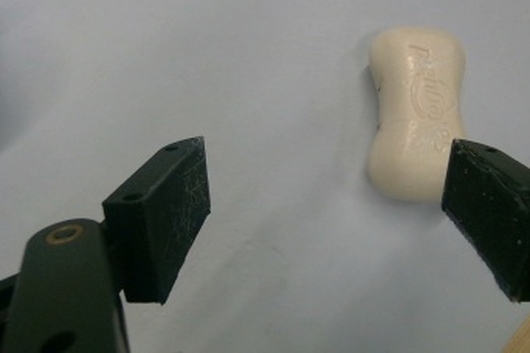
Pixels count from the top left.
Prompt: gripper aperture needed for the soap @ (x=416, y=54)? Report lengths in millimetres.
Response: 37 millimetres

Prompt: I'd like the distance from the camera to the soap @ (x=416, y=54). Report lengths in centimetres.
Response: 16.4 centimetres

